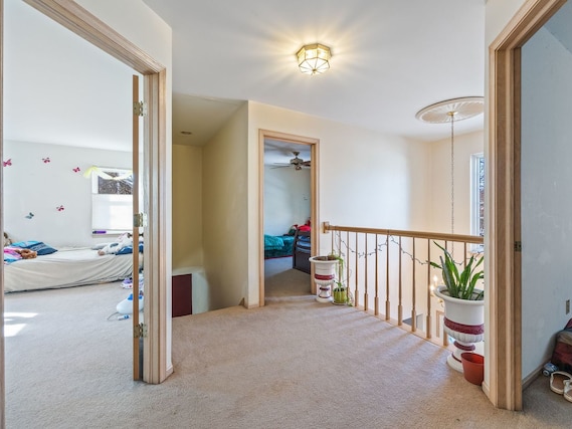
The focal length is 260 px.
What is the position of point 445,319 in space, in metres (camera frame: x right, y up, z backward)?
(1.10, -0.72, -1.78)

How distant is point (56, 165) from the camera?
4863 millimetres

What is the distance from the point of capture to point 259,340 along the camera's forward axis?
2.16 metres

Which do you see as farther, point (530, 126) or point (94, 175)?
point (94, 175)

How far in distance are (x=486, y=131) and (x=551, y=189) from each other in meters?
0.73

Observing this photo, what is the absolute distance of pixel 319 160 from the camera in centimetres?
334

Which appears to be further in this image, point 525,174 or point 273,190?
point 273,190

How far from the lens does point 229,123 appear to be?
3.51m

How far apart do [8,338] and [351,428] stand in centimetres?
285

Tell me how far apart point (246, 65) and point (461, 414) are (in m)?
2.70

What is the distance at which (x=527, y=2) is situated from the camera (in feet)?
3.64

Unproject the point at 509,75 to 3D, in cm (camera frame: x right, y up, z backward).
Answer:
(113, 70, -130)

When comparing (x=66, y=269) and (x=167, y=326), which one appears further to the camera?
(x=66, y=269)

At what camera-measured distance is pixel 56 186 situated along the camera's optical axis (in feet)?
15.9

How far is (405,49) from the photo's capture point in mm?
1928

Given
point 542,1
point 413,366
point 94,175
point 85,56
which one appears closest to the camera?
point 542,1

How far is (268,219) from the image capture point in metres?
7.64

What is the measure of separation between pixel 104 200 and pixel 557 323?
21.2 feet

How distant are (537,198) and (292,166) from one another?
253 inches

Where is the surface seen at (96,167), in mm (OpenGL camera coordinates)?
(-3604, 901, -5146)

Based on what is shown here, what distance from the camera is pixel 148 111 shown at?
5.37 feet

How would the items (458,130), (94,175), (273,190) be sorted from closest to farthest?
(458,130), (94,175), (273,190)

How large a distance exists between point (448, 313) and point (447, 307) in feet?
0.12
